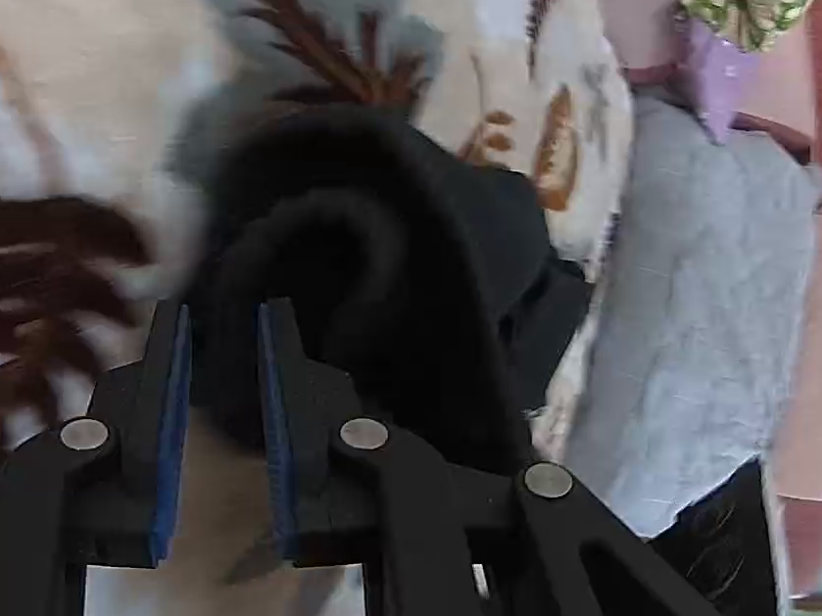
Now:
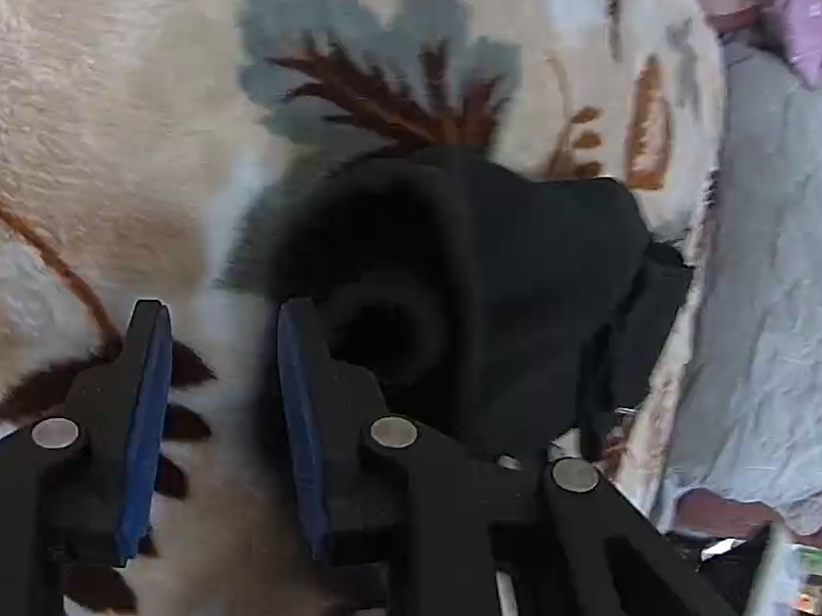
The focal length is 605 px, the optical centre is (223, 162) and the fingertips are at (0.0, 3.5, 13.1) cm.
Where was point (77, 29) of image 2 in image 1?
out of view
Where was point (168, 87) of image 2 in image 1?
out of view
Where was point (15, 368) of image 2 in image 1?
out of view
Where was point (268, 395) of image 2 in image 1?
[196, 293]
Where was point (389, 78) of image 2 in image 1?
[327, 26]
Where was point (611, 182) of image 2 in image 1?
[525, 182]
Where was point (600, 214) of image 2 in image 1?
[516, 208]
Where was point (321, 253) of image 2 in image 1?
[270, 172]
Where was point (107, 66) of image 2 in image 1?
out of view
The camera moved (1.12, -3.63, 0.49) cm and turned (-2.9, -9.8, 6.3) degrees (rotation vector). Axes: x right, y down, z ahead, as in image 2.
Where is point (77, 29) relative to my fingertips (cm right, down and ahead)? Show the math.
In image 1: out of view, so can't triangulate
Depth ≈ 12.1 cm
Right of the camera = (x − centre x) × depth ÷ focal length = (77 − 223) × 12.1 ÷ 605 = -2.9 cm
Down from the camera = (y − centre y) × depth ÷ focal length = (29 − 162) × 12.1 ÷ 605 = -2.7 cm
From the fingertips = (right, down, depth) − fingertips = (-2.9, -2.7, 12.1) − (0.0, 3.5, 13.1) = (-2.9, -6.2, -1.0) cm
If I closed now, would that point be between the fingertips? no
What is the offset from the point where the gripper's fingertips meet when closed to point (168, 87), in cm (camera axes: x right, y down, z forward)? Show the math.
In image 1: out of view, so can't triangulate
Depth ≈ 13.6 cm
Right of the camera = (x − centre x) × depth ÷ focal length = (168 − 223) × 13.6 ÷ 605 = -1.2 cm
Down from the camera = (y − centre y) × depth ÷ focal length = (87 − 162) × 13.6 ÷ 605 = -1.7 cm
From the fingertips = (right, down, depth) − fingertips = (-1.2, -1.7, 13.6) − (0.0, 3.5, 13.1) = (-1.2, -5.2, 0.5) cm
If I closed now, would that point be between the fingertips? no
